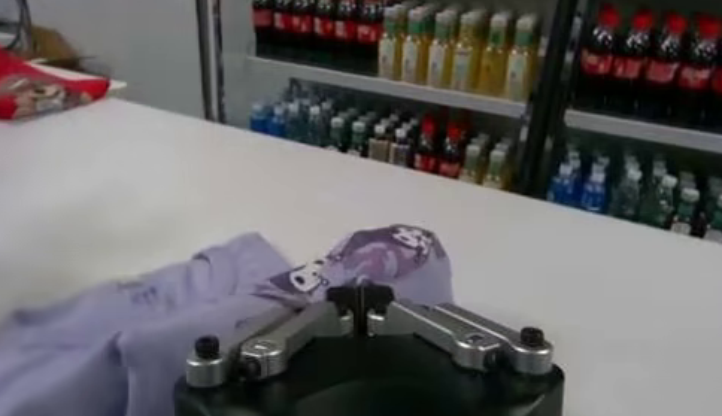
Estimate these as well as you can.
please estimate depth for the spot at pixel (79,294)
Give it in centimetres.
It's 36.9 centimetres away.

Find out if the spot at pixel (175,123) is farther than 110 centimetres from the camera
Nope.

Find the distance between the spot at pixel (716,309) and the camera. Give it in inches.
It's 15.7 inches away.

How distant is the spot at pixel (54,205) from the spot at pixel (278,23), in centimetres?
Around 114.5 centimetres, point to point.

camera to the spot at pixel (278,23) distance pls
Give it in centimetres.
That's 150.0 centimetres.

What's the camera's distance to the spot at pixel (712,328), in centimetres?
The camera is 37.6 centimetres from the spot at pixel (712,328).

